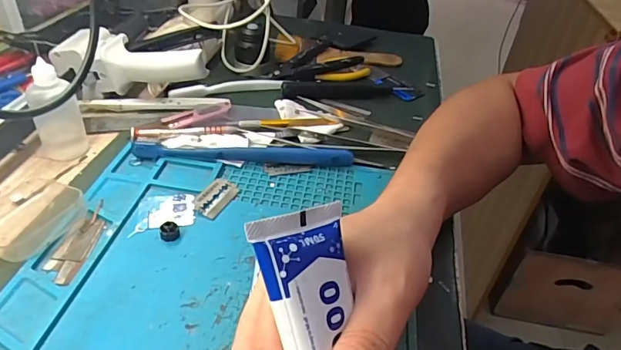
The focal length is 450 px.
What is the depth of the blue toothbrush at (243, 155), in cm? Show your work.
Edge pixels: (131, 149), (354, 159)
Real span across the line of sight ≈ 19.1 cm
Span in the image = sqrt((354 - 131)^2 + (159 - 149)^2) = 223 px
Depth = focal length * real span / span in the image = 450 * 19.1 / 223 = 38.5 cm
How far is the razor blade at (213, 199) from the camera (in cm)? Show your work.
Edge pixels: (233, 182), (202, 215)
Real span across the line of sight ≈ 3.5 cm
Span in the image = sqrt((233 - 202)^2 + (215 - 182)^2) = 45 px
Depth = focal length * real span / span in the image = 450 * 3.5 / 45 = 35.0 cm
